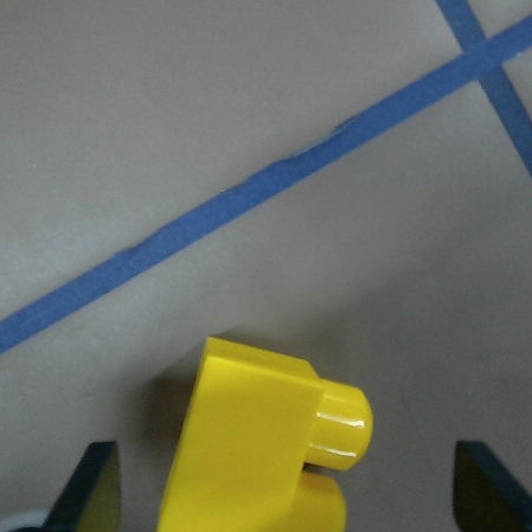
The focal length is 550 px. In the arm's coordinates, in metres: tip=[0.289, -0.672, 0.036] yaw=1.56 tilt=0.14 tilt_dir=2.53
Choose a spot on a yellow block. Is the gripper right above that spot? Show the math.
Yellow block: pixel (263, 452)
Spot straight below the gripper: (288, 443)
Error right in the image ≈ -0.008 m
Error up in the image ≈ -0.003 m
Image right, in the arm's axes = (cos(yaw), sin(yaw)) = (cos(1.56), sin(1.56)) = (0.011, 1.000)
Image up, in the arm's axes = (-sin(yaw), cos(yaw)) = (-1.000, 0.011)
Move = error right · image right + error up · image up = -0.008 · (0.011, 1.000) + (-0.003) · (-1.000, 0.011) = (0.003, -0.008) m
New position = tip + move = (0.289, -0.672) + (0.003, -0.008) = (0.292, -0.680) m
Distance to move = √(0.003² + (-0.008)²) = 0.009 m
Lined up (within 0.02 m)? 0.009 < 0.02, so yes
